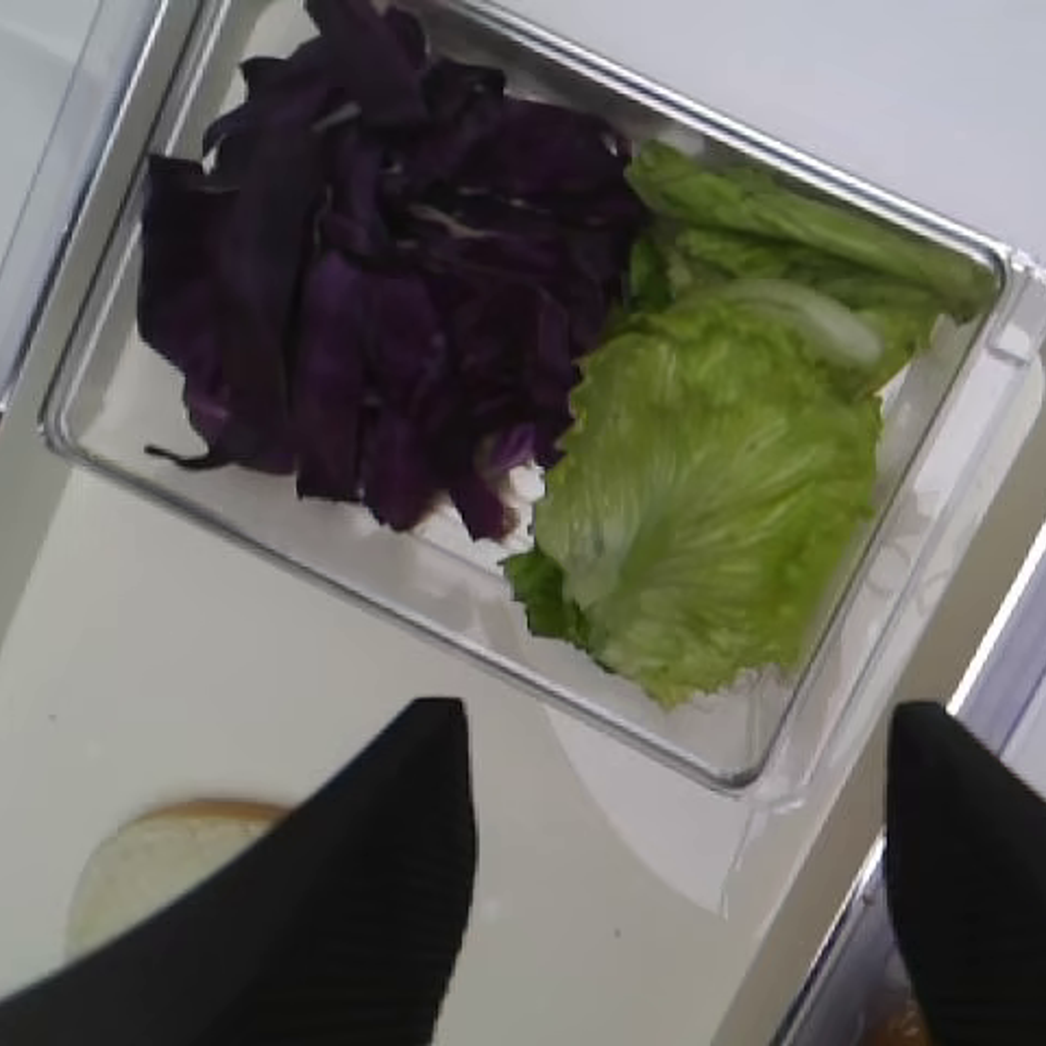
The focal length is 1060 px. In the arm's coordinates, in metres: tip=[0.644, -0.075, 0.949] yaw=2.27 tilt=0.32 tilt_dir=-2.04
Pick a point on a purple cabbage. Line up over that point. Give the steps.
Purple cabbage: pixel (382, 282)
Where the gripper would land: (750, 581)
Error right in the image: about -0.085 m
Error up in the image: about 0.070 m
Image right, in the arm's axes = (cos(yaw), sin(yaw)) = (cos(2.27), sin(2.27)) = (-0.644, 0.765)
Image up, in the arm's axes = (-sin(yaw), cos(yaw)) = (-0.765, -0.644)
Move = error right * image right + error up * image up = -0.085 * (-0.644, 0.765) + 0.070 * (-0.765, -0.644) = (0.001, -0.110) m
New position = tip + move = (0.644, -0.075) + (0.001, -0.110) = (0.645, -0.185) m
Distance to move = sqrt(0.001^2 + (-0.110)^2) = 0.110 m
Already lined up (within 0.02 m)? 0.110 >= 0.02, so no
